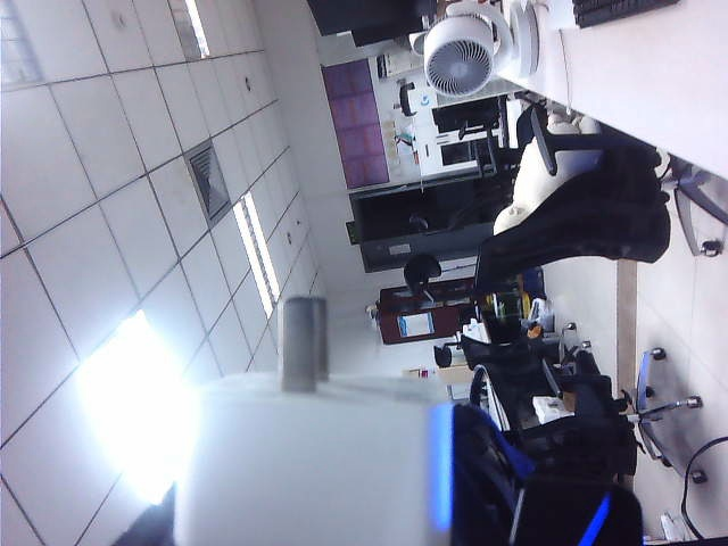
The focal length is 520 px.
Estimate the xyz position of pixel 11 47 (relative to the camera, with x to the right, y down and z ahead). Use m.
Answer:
(-1.535, -0.959, 2.204)

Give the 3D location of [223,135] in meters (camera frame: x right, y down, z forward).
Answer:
(-1.181, -1.086, 4.163)

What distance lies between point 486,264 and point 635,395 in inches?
61.69

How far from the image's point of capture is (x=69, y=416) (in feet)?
7.191

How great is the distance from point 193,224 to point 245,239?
0.789m

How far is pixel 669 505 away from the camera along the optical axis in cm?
257.5

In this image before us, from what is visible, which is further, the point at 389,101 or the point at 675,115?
the point at 389,101

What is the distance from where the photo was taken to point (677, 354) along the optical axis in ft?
7.788

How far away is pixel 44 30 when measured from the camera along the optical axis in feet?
7.916

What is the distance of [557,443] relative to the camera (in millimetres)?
2366

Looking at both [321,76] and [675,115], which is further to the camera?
[321,76]

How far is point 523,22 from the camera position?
4.888 feet

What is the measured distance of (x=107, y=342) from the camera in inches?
98.00

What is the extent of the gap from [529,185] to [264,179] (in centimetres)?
340.6

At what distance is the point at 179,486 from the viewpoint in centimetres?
9.1

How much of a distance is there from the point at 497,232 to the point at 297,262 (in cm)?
371.9

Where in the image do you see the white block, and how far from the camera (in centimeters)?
(302, 468), 8.7 centimeters

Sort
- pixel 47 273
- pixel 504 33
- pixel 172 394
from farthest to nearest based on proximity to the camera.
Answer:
1. pixel 172 394
2. pixel 47 273
3. pixel 504 33
